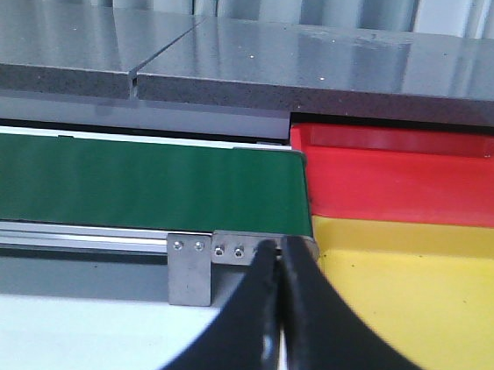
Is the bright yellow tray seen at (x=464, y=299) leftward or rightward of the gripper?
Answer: right
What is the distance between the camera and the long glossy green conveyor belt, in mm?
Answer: 375
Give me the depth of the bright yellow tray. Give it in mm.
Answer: 372
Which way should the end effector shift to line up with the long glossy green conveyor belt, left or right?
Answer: left
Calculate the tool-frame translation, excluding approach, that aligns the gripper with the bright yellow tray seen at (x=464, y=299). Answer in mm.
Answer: right 155 and down 176
